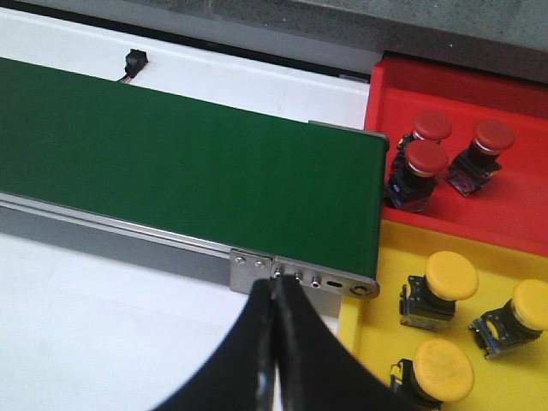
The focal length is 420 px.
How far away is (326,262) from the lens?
313mm

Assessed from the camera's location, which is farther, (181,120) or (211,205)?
(181,120)

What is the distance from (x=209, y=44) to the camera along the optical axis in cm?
58.0

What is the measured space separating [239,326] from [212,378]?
18mm

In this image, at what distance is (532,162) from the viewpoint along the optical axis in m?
0.485

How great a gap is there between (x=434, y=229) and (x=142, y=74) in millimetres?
397

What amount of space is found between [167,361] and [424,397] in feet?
0.617

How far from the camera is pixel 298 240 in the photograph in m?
0.323

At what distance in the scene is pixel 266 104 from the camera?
20.65 inches

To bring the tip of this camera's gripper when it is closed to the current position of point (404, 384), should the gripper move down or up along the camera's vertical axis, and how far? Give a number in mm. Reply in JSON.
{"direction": "down", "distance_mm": 99}

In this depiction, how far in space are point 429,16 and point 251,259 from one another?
361 mm

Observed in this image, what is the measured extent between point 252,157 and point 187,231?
9.1 centimetres

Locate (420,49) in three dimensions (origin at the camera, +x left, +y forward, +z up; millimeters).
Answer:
(-174, 494, 170)

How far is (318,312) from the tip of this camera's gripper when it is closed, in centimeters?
26.0

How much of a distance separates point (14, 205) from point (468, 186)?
0.418 m

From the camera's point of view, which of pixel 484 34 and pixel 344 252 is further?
pixel 484 34

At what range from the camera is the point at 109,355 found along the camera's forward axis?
0.329 meters

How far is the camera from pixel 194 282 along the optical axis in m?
0.371

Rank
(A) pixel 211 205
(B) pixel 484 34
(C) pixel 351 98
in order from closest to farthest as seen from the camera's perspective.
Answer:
(A) pixel 211 205 < (B) pixel 484 34 < (C) pixel 351 98

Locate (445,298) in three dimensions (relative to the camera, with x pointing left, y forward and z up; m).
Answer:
(-0.124, 0.302, -0.073)

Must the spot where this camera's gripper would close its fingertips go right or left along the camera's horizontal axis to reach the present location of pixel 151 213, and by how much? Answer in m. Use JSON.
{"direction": "left", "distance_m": 0.096}

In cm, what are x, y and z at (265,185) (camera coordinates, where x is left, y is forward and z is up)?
(0.5, 35.3, 0.9)

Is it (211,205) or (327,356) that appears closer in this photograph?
(327,356)

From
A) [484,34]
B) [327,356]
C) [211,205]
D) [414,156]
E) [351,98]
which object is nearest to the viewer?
[327,356]

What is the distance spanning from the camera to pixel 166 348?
1.102ft

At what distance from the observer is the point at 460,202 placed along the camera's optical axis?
442 millimetres

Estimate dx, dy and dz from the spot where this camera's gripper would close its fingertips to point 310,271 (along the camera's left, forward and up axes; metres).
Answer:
(-0.026, 0.193, -0.023)
